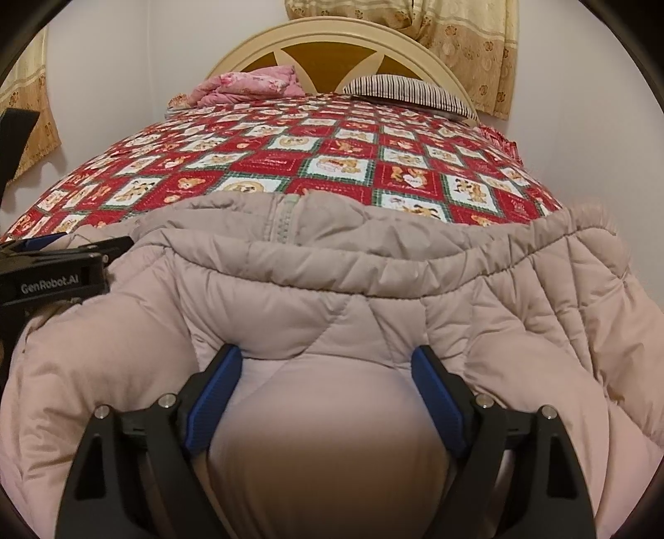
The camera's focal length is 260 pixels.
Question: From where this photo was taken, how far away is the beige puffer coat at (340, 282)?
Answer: About 10.7 cm

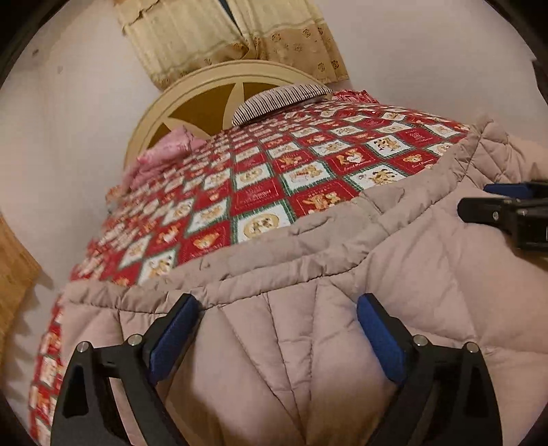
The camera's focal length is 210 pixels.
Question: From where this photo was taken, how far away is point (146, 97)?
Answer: About 102.5 cm

